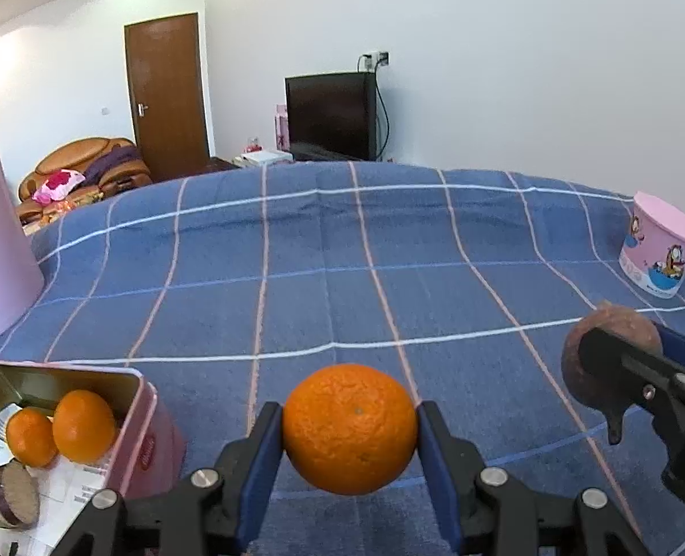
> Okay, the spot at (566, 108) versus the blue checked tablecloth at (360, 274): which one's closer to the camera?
the blue checked tablecloth at (360, 274)
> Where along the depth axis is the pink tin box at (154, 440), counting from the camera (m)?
0.121 m
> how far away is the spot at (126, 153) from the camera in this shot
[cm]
274.6 cm
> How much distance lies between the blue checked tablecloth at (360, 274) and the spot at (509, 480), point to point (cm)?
22.1 cm
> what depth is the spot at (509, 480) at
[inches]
2.6 in
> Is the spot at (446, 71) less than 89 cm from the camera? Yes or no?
no
